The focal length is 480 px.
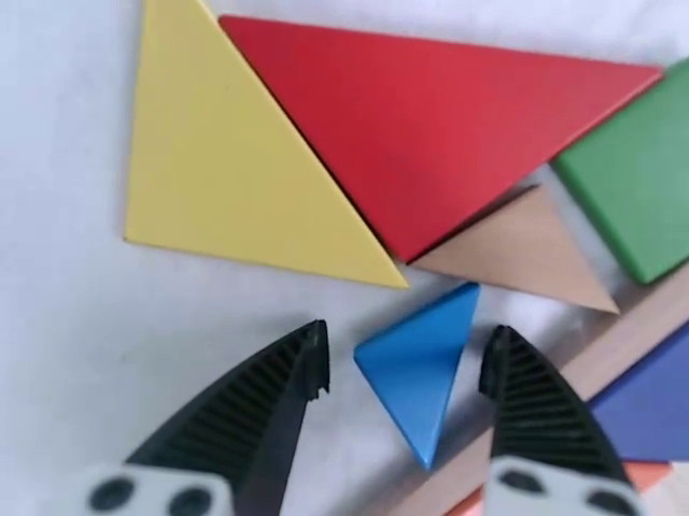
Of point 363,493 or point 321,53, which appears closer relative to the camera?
point 321,53

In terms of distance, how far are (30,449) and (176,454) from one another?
0.263 ft

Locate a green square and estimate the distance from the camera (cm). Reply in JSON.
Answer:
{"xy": [635, 183], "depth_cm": 10.1}

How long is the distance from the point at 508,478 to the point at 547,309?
0.158 feet

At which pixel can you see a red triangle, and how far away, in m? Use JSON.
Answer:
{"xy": [431, 119], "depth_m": 0.102}

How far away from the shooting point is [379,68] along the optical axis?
101 mm

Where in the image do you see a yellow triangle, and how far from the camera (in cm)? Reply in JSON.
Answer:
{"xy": [216, 161], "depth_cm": 10.7}

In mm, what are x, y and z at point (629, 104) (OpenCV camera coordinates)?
(55, -31, 99)

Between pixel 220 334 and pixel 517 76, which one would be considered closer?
pixel 517 76

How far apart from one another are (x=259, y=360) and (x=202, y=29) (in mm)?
70

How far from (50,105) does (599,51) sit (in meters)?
0.123

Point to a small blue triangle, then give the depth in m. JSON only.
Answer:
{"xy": [425, 360], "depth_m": 0.112}

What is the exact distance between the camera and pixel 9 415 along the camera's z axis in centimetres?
13.2

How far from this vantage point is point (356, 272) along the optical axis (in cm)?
11.1

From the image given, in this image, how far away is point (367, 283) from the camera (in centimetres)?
11.2

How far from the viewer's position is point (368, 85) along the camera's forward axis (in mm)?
102

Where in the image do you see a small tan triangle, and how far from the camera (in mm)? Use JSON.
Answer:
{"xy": [517, 253], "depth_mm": 105}

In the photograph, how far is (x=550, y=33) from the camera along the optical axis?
10.5cm

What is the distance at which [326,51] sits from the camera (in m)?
0.101

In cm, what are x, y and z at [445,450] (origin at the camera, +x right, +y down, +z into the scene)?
(2.2, 4.8, 12.2)

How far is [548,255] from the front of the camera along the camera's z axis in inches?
4.13
